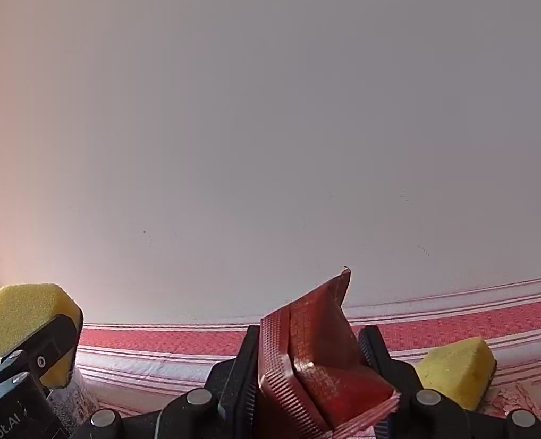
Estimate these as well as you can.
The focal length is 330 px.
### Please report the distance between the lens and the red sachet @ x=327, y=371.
0.075 meters

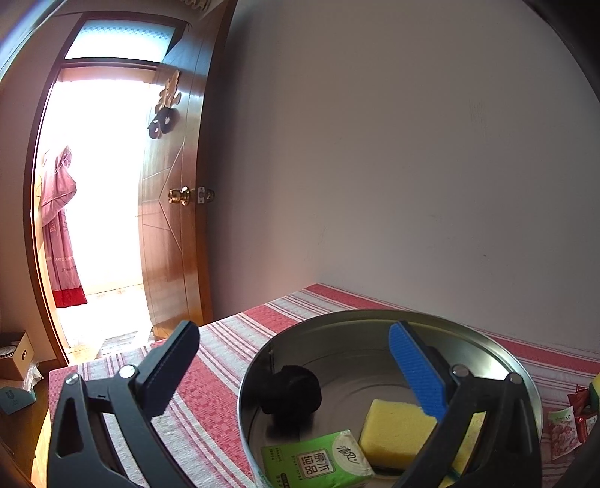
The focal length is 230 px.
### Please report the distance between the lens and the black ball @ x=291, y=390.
0.157 meters

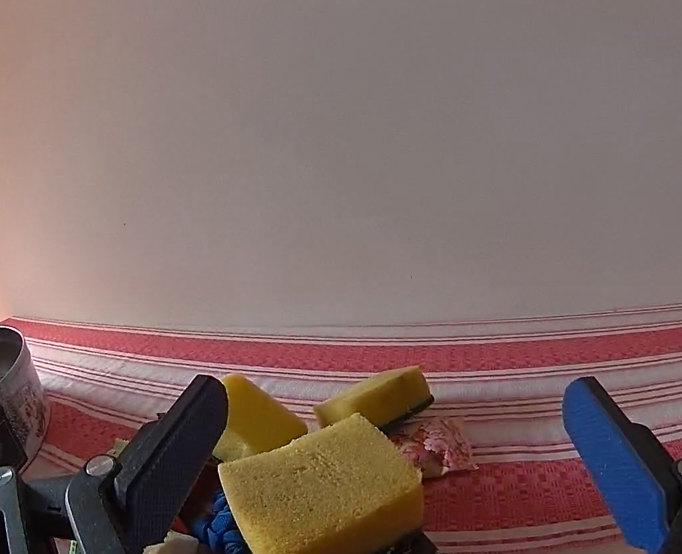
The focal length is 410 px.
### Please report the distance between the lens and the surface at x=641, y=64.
0.291 meters

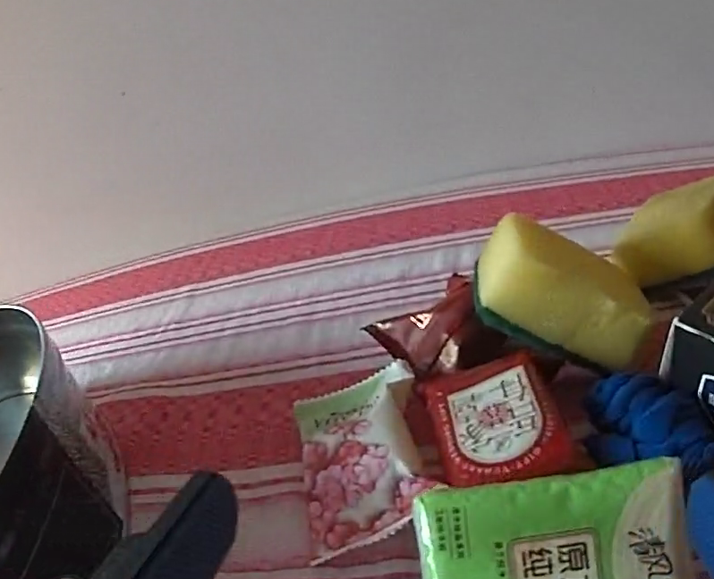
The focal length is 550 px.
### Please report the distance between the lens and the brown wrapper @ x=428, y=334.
0.183 meters

